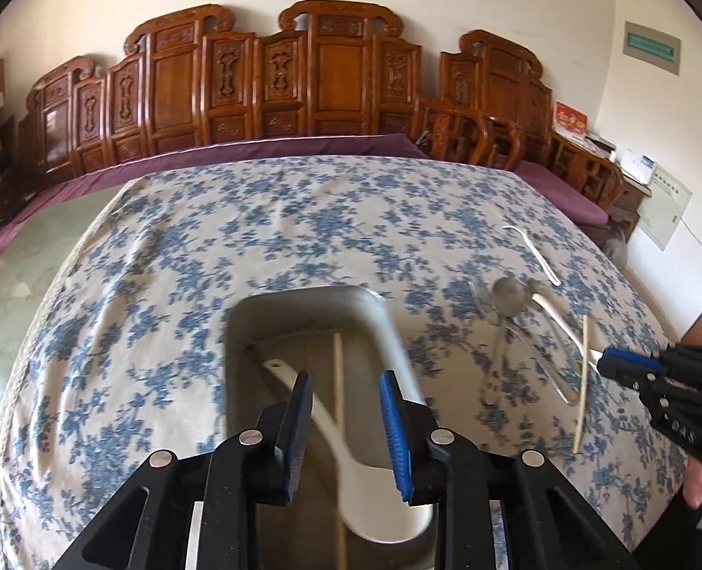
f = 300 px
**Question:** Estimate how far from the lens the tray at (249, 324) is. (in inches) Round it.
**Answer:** 9 inches

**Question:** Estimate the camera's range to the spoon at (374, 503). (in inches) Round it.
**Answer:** 6 inches

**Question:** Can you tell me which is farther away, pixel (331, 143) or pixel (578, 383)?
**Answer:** pixel (331, 143)

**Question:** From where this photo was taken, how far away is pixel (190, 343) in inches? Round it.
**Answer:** 10 inches

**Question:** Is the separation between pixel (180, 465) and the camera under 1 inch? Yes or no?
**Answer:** no

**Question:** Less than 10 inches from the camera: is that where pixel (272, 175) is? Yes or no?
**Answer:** no

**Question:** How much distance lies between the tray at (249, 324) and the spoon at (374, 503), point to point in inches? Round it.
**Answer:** 6 inches

